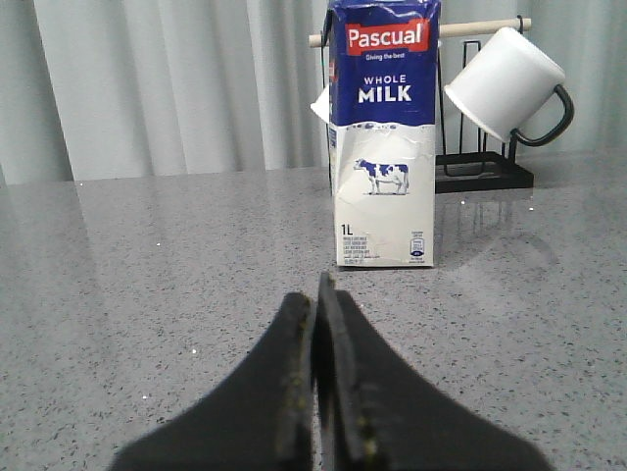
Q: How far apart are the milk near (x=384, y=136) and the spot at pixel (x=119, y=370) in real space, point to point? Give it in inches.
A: Approx. 8.8 in
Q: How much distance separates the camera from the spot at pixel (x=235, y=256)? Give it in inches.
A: Approx. 16.5 in
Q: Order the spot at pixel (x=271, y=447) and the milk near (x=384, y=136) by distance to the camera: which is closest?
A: The spot at pixel (x=271, y=447)
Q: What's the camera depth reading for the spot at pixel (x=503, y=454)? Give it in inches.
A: Approx. 2.2 in
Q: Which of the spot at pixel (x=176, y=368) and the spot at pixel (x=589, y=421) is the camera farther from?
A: The spot at pixel (x=176, y=368)
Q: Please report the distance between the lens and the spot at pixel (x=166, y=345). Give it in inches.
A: Approx. 11.7 in
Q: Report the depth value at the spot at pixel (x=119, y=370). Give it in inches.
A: Approx. 11.0 in
